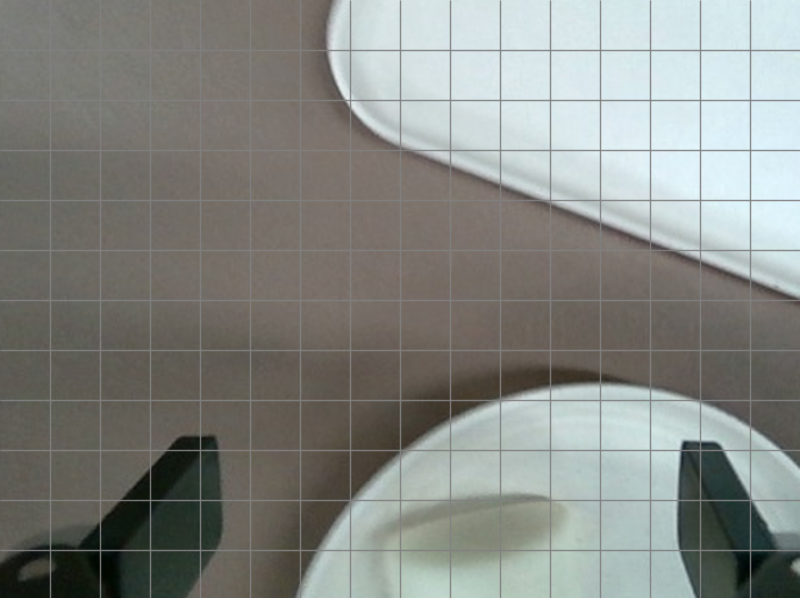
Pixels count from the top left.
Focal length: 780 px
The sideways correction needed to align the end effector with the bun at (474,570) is 3 mm right.
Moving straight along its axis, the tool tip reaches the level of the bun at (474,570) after 71 mm.
